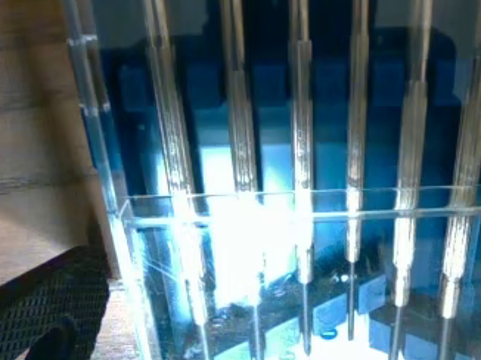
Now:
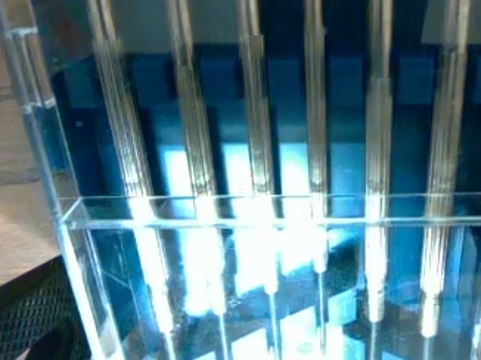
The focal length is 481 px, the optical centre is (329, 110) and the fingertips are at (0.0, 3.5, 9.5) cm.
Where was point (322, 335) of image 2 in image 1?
[349, 321]
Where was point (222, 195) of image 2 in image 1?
[260, 192]
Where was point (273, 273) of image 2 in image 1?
[308, 264]
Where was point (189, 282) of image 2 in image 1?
[217, 277]
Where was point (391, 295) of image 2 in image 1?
[414, 281]
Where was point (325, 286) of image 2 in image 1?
[356, 275]
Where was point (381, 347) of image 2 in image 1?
[405, 330]
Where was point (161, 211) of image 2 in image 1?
[203, 209]
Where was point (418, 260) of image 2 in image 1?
[441, 247]
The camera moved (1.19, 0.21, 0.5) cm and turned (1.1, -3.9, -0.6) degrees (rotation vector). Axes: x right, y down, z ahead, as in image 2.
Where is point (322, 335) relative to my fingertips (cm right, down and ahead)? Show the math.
In image 1: (349, 321)
Lens distortion: small
With the camera's turn undone = (349, 321) rotated by (-1.1, 3.9, 0.6) degrees = (380, 334)
Parallax in x = 380 - 322 = 58 px
Pixels from centre = 380 - 329 = 51 px
Depth = (focal length * move right - pixels from centre * move ahead) / parallax = (481 * 1.19 - 51 * 0.5) / 58 = (572.39 - 25.5) / 58 = 546.89 / 58 = 9.4 cm
Right of the camera = (x - centre x) * depth / focal length = (322 - 329) * 9.4 / 481 = -0.1 cm
Down from the camera = (y - centre y) * depth / focal length = (335 - 110) * 9.4 / 481 = 4.4 cm
From the fingertips = (right, down, depth) - fingertips = (-0.1, 4.4, 9.4) - (0.0, 3.5, 9.5) = (-0.1, 0.9, -0.1) cm
If I closed now, would that point be between the fingertips? yes
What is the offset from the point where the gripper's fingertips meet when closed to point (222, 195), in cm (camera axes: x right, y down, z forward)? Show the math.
In image 1: (260, 192)
Lens distortion: small
With the camera's turn undone = (260, 192) rotated by (-1.1, 3.9, 0.6) degrees = (292, 200)
Parallax in x = 292 - 222 = 70 px
Pixels from centre = 292 - 329 = -37 px
Depth = (focal length * move right - pixels from centre * move ahead) / parallax = (481 * 1.19 - (-37) * 0.5) / 70 = (572.39 - (-18.5)) / 70 = 590.89 / 70 = 8.4 cm
Right of the camera = (x - centre x) * depth / focal length = (222 - 329) * 8.4 / 481 = -1.9 cm
Down from the camera = (y - centre y) * depth / focal length = (195 - 110) * 8.4 / 481 = 1.5 cm
From the fingertips = (right, down, depth) - fingertips = (-1.9, 1.5, 8.4) - (0.0, 3.5, 9.5) = (-1.9, -2.0, -1.1) cm
If I closed now, would that point be between the fingertips? no
